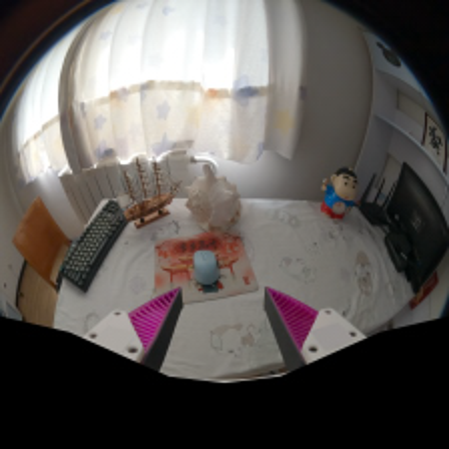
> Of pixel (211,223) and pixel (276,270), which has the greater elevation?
pixel (211,223)
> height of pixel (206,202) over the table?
about 8.3 centimeters
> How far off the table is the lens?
about 41.4 centimeters
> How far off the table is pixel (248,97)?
about 37.5 centimeters
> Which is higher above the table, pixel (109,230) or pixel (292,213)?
pixel (109,230)
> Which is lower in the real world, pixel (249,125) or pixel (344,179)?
pixel (344,179)
